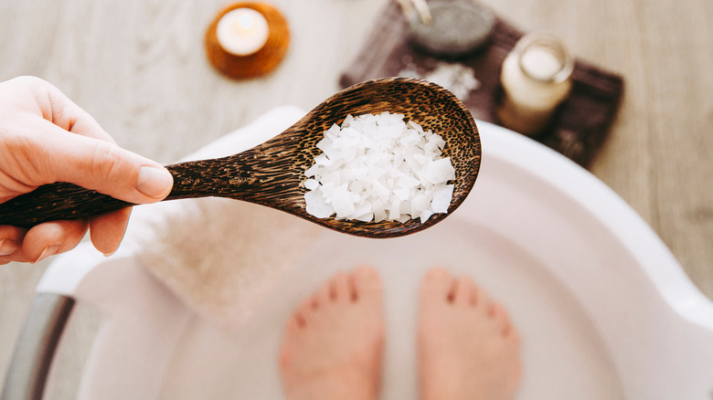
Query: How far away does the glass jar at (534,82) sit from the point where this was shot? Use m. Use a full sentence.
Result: The camera's distance to the glass jar at (534,82) comes out to 0.450 meters.
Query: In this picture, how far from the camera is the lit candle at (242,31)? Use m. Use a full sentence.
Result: In camera coordinates, the lit candle at (242,31) has a depth of 0.525 meters.
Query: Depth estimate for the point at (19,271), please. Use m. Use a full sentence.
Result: In camera coordinates, the point at (19,271) has a depth of 0.543 meters.
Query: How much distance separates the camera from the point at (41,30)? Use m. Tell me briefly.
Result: The point at (41,30) sits 0.574 meters from the camera.
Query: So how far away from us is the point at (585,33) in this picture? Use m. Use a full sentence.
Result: The distance from the camera to the point at (585,33) is 0.541 meters.
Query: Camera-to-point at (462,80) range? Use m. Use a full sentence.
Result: Looking through the camera, the point at (462,80) is about 0.508 meters away.
